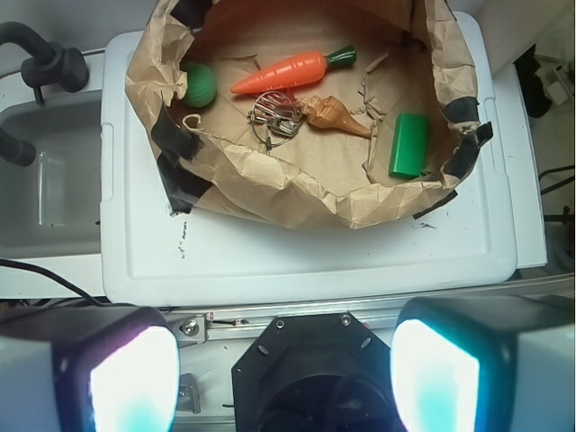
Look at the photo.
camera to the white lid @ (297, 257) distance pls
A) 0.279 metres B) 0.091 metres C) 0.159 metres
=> A
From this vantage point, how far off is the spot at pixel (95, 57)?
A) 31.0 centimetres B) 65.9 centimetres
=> A
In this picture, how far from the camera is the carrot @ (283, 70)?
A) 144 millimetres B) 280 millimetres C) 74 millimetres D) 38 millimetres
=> B
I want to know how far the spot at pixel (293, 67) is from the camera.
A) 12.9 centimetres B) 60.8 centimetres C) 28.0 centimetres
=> C
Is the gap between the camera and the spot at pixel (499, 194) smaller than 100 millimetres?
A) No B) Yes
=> A
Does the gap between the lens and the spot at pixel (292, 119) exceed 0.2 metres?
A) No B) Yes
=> B
